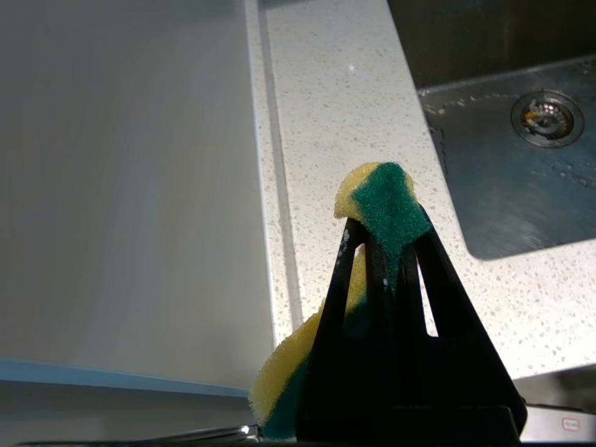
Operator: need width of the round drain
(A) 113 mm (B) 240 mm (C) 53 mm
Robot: (A)
